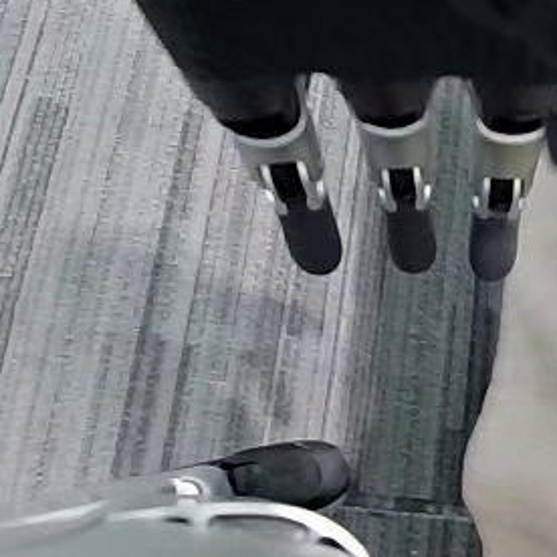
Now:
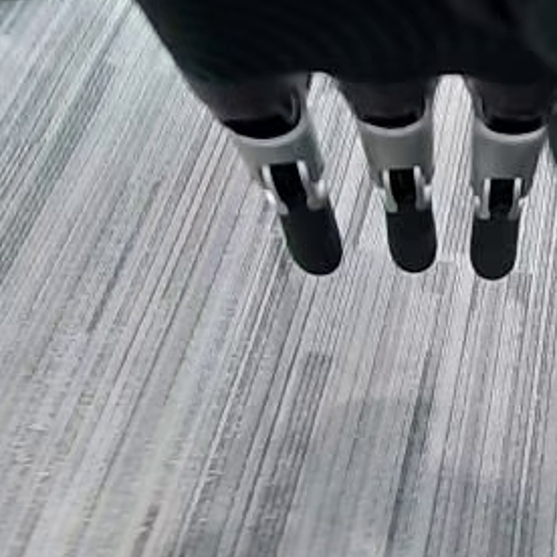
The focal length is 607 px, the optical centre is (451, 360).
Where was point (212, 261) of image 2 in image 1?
out of view
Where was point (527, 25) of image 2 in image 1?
on the gripper
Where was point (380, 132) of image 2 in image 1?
on the gripper
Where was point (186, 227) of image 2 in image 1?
out of view
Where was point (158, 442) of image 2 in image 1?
out of view
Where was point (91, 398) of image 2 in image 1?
out of view
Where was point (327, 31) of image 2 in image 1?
on the gripper
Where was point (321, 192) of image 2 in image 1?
on the gripper
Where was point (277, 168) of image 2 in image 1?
on the gripper
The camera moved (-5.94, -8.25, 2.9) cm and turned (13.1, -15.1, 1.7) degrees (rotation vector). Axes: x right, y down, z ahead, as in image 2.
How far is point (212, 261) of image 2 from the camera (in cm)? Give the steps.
In image 1: out of view, so can't triangulate
Depth by eye ≈ 68.6 cm
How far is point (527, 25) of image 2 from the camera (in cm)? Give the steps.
In image 1: it moves with the camera, so can't triangulate
Depth by eye ≈ 6.4 cm
